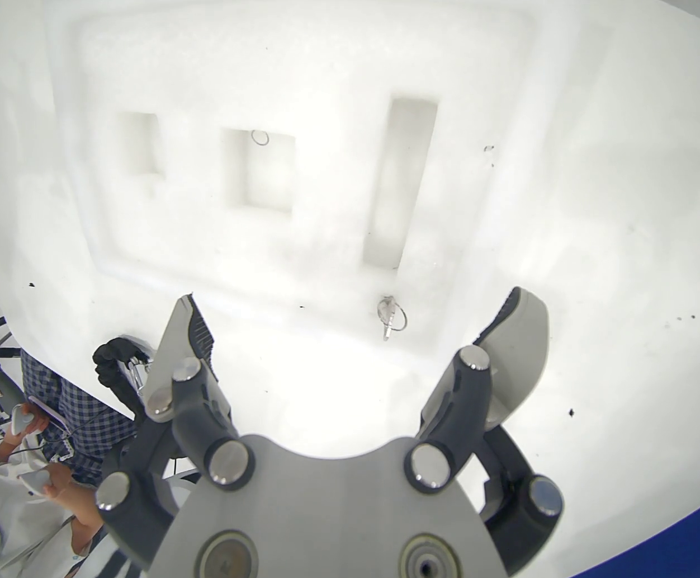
1. Is the tray at (302,61) in excess of 0.076 meters from the lens?
yes
2. Tell me whether the key at (388,315) is closer to the camera than the point at (534,327).
no
3. please estimate depth for the point at (379,298)
0.176 meters
4. Guess how far the point at (577,208) is from the lens.
0.151 meters
5. Determine the distance from the point at (352,334) to the key at (388,315).
0.031 meters
6. Depth of the point at (352,334) from the viewer?
0.192 meters
7. Which is the far one, the point at (487,210) or the point at (530,379)?
the point at (487,210)
